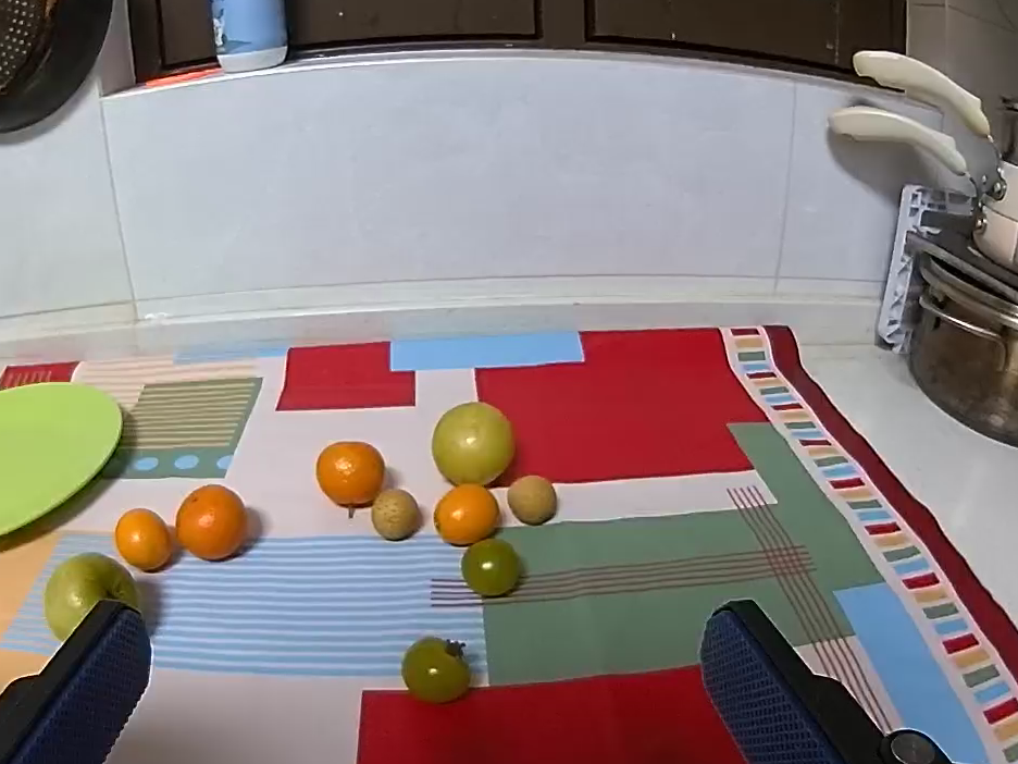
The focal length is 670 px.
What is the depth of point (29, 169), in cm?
49.1
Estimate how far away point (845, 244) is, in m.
0.53
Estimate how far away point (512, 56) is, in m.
0.47
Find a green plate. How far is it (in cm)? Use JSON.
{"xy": [2, 458], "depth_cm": 43.6}
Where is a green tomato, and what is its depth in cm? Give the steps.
Pixel: (431, 669)
Endpoints: (401, 669), (468, 669)
Apparent size = 468 - 401 = 67 px
Actual size ≈ 2.8 cm
Depth = focal length × actual size / apparent size = 670 × 2.8 / 67 = 28.0 cm
